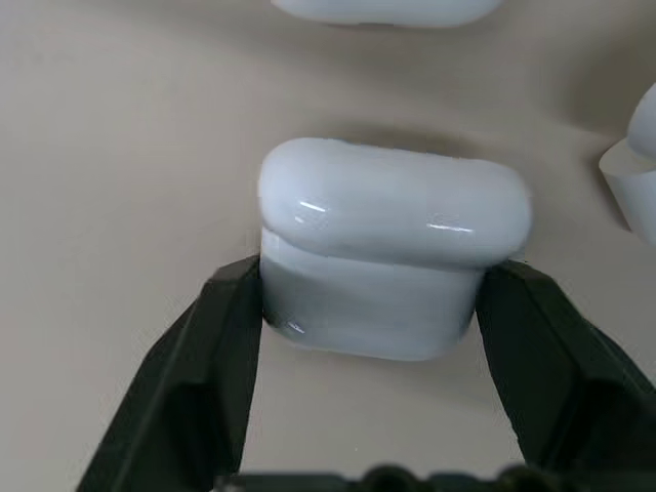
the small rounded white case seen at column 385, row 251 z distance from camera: 0.077 m
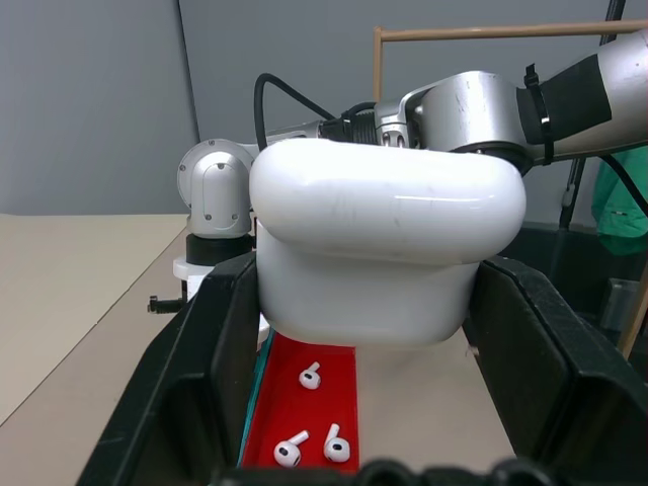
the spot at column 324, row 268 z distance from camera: 0.085 m
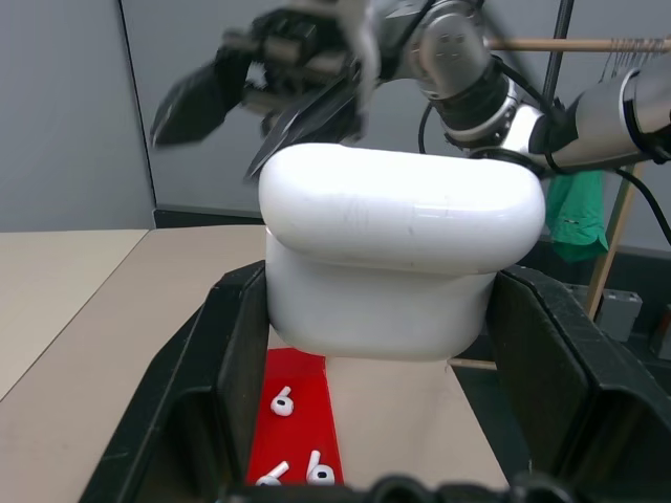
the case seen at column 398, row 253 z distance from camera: 0.075 m
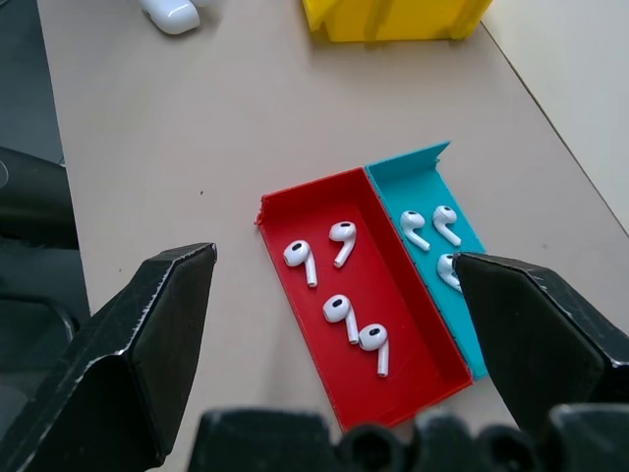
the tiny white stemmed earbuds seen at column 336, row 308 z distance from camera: 0.237 m
